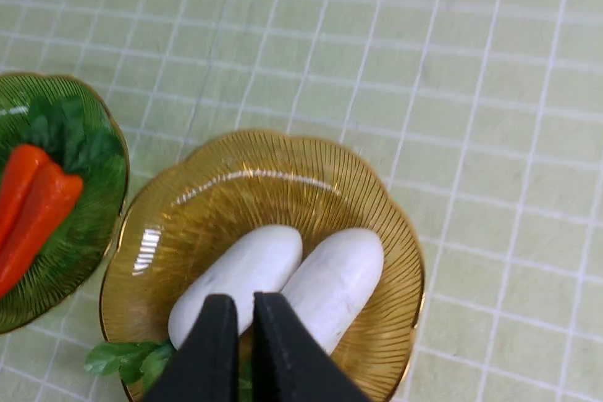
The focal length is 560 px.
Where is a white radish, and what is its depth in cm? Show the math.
Pixel: (332, 285)
Opposite edges: (304, 260), (365, 303)
Size in the image = √((365 − 304)² + (303 − 260)²) = 75 px
Real size ≈ 5.1 cm
Depth = focal length × real size / size in the image = 560 × 5.1 / 75 = 38.1 cm
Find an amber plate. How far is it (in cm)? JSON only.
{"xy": [260, 178], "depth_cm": 45.3}
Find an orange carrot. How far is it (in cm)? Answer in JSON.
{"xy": [29, 157], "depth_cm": 51.1}
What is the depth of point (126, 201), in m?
0.503
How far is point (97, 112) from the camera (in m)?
0.503
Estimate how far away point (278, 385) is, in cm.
8.1
